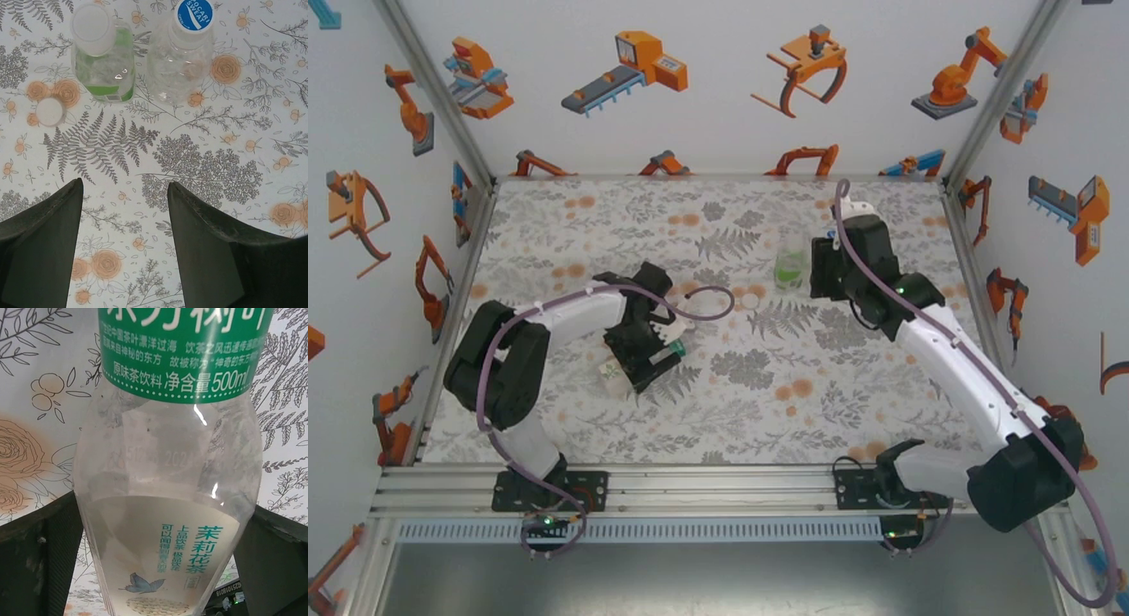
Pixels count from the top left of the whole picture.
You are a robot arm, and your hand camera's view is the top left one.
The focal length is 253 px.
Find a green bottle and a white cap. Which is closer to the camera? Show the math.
Green bottle: pixel (107, 70), depth ≈ 22.3 cm
White cap: pixel (49, 110), depth ≈ 33.6 cm
Comparison: 22.3 < 33.6
Closer to the camera: green bottle
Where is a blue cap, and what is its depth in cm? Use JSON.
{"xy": [194, 14], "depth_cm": 17.5}
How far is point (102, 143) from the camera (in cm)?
34.1
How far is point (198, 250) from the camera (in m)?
0.09
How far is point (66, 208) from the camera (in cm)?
10.9
